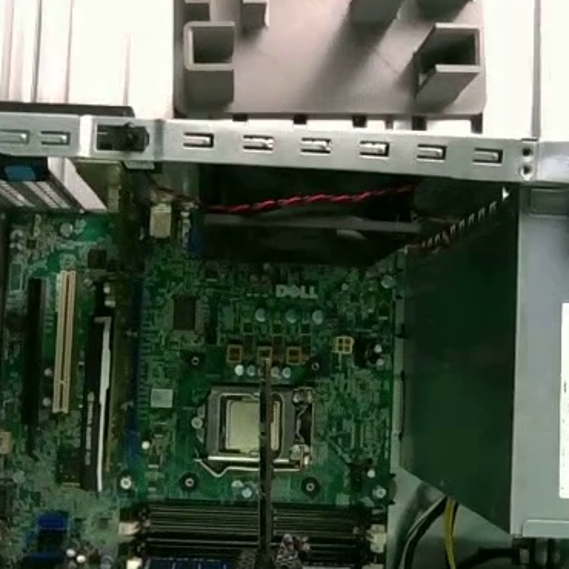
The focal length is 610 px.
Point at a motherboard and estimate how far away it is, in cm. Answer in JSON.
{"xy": [145, 346], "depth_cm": 38.1}
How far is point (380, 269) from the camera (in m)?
0.386
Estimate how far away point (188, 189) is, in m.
0.265
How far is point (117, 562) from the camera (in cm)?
37.3
